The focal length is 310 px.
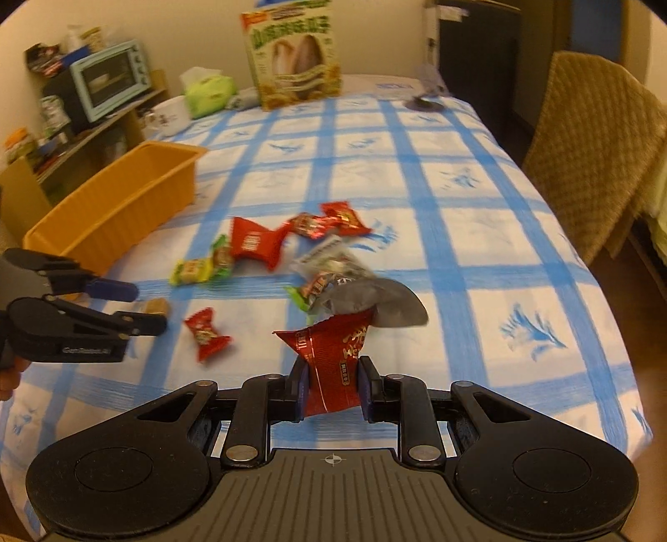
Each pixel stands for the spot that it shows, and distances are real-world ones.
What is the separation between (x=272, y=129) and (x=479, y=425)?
0.57 meters

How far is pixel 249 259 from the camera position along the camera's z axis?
28.4 centimetres

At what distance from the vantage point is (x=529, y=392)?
0.576 feet

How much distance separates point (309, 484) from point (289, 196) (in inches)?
13.16

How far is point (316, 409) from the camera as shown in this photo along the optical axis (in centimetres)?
13.3

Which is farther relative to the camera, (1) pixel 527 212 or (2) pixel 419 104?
(2) pixel 419 104

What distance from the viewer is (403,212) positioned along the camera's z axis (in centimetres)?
30.9

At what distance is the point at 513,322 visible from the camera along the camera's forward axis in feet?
0.70

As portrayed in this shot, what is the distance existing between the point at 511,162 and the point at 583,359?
0.32 m

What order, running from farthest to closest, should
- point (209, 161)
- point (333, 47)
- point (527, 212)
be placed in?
1. point (333, 47)
2. point (209, 161)
3. point (527, 212)

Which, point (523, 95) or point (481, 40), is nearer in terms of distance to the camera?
point (481, 40)

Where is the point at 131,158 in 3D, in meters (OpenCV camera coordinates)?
(-0.328, -0.213, 0.401)

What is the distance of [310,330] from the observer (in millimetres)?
139

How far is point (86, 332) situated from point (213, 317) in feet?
0.36

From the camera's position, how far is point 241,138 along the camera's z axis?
1.641 feet

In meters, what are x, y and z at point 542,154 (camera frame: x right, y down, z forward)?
(0.618, -0.395, 0.702)

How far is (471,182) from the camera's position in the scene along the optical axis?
0.34 meters

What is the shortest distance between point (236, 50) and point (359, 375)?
1.47 m

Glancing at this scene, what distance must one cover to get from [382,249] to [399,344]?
0.317ft

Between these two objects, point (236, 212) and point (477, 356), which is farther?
point (236, 212)

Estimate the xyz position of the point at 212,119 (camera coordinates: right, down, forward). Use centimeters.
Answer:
(-28.8, -40.3, 62.8)

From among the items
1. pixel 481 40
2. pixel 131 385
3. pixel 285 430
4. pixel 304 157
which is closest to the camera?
pixel 285 430

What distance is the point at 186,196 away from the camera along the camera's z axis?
0.35 m
